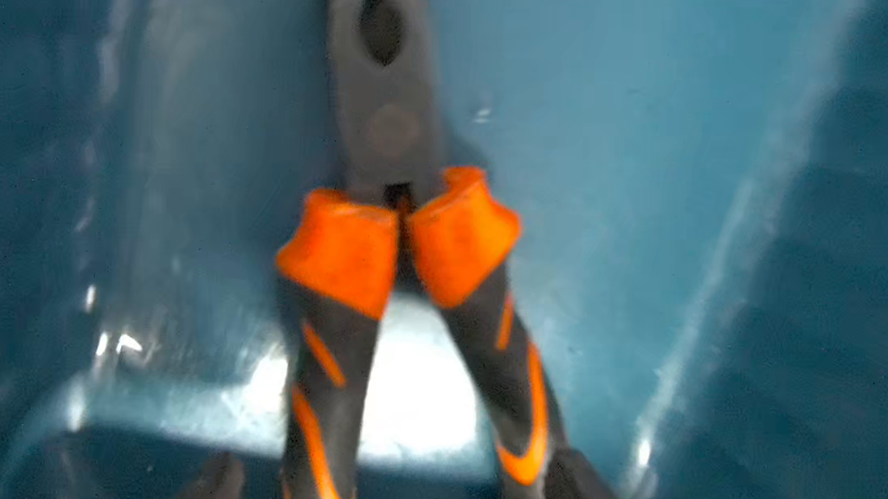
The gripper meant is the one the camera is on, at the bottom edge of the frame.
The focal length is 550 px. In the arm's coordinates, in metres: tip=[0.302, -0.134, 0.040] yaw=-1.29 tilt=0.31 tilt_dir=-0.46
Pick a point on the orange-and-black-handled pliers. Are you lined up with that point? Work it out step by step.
Orange-and-black-handled pliers: at (405, 199)
Spot straight below the gripper: (361, 397)
Error right in the picture ≈ 0.007 m
Error up in the picture ≈ 0.044 m
Picture right, in the arm's axes = (cos(yaw), sin(yaw)) = (cos(-1.29), sin(-1.29)) = (0.277, -0.961)
Picture up, in the arm's axes = (-sin(yaw), cos(yaw)) = (0.961, 0.277)
Move = error right × picture right + error up × picture up = 0.007 × (0.277, -0.961) + 0.044 × (0.961, 0.277) = (0.044, 0.005) m
Goal = tip + move = (0.302, -0.134) + (0.044, 0.005) = (0.346, -0.129) m
Length of the move = √(0.044² + 0.005²) = 0.044 m
Lined up (within 0.02 m)? 0.044 ≥ 0.02, so no
